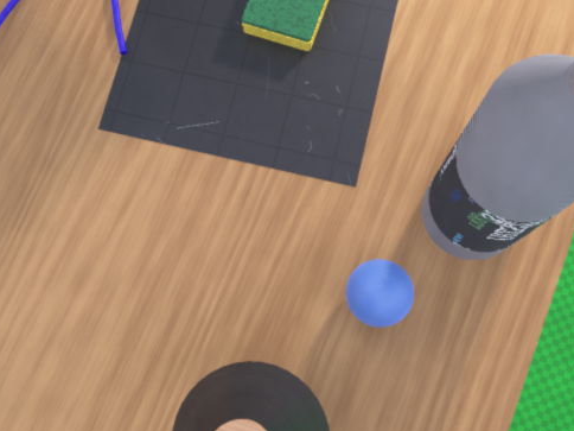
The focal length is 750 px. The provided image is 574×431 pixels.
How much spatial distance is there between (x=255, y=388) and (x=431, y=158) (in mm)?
362

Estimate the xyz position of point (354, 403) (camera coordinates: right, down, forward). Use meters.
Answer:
(0.057, 0.159, 0.644)

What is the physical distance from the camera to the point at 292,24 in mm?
695

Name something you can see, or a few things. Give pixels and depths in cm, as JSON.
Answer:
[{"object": "ball", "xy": [380, 292], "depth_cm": 60.8}]

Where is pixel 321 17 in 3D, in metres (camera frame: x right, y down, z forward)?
(0.034, -0.191, 0.719)

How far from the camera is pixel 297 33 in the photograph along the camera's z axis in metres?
0.692

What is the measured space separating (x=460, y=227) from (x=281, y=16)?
264 millimetres

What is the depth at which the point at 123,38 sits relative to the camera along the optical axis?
2.358 ft

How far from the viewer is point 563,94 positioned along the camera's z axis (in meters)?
0.398

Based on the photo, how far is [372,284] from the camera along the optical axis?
2.002 feet

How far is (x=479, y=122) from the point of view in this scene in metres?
0.460

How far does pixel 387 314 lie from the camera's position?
61.1cm

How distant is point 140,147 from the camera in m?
0.698
